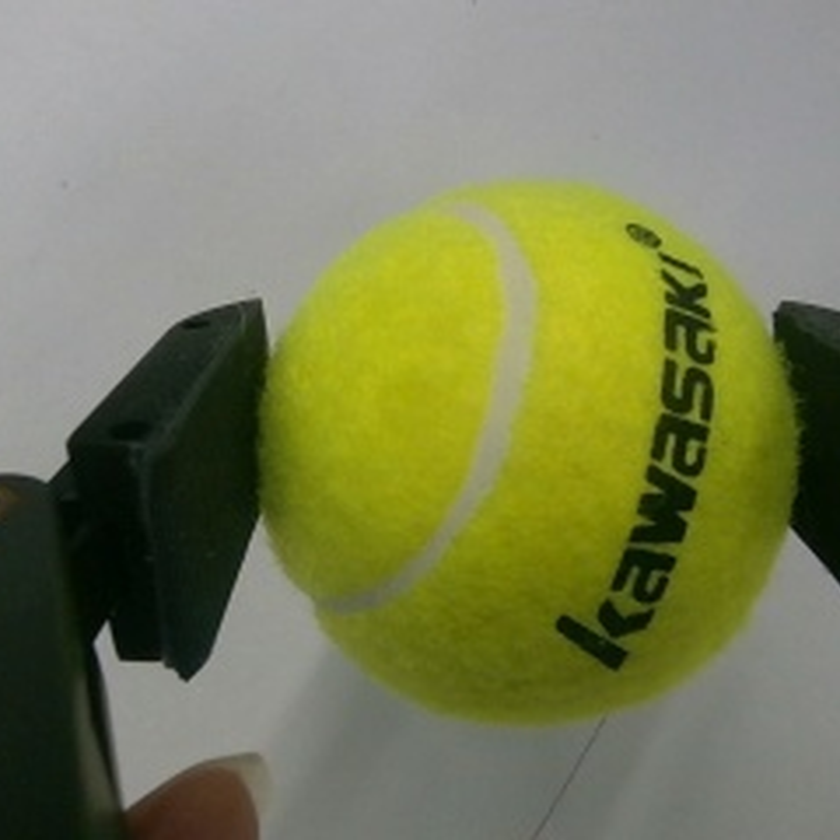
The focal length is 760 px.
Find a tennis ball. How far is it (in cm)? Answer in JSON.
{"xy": [526, 456], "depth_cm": 8.1}
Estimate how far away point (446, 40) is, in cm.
22.3
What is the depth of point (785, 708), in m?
0.169
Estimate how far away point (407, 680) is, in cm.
9.5
